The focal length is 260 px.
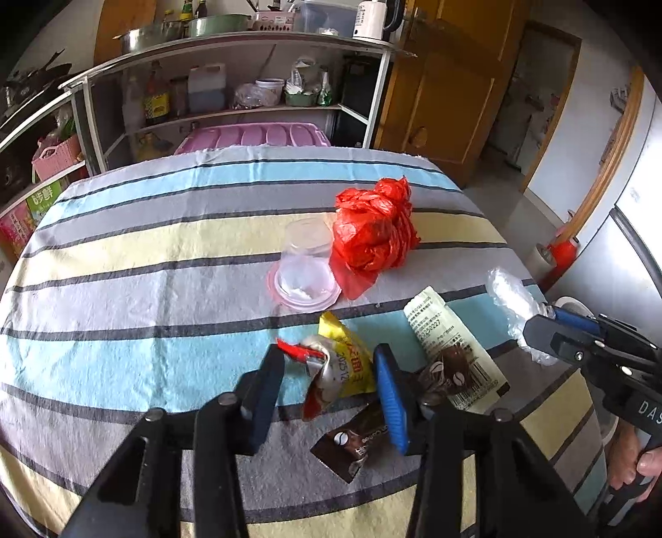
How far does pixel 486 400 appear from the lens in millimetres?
107

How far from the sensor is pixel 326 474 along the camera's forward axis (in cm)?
9.5

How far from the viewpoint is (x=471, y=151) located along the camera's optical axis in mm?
1210

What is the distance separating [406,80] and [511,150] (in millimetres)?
2806

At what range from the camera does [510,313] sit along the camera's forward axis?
0.401 feet

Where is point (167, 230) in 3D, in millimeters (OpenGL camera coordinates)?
(-131, 45, -176)

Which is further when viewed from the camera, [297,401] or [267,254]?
[267,254]

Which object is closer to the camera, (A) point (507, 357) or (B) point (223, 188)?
(A) point (507, 357)

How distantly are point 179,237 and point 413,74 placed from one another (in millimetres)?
1150

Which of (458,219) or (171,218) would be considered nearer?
(171,218)

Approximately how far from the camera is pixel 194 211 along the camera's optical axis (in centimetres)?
19.4

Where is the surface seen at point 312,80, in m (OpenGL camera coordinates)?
(-0.065, 0.870, -0.827)

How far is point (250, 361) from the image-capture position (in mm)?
125

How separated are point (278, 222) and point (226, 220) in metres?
0.043

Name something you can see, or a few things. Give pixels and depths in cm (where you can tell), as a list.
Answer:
- long pale wrapper (435, 322): 14.0 cm
- clear cup (306, 265)
- red plastic bag (372, 231): 13.5 cm
- yellow snack wrapper (343, 364): 10.3 cm
- brown coffee sachet (355, 446): 9.6 cm

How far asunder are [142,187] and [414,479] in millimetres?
342

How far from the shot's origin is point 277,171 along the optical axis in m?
0.249

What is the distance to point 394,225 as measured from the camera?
0.482ft
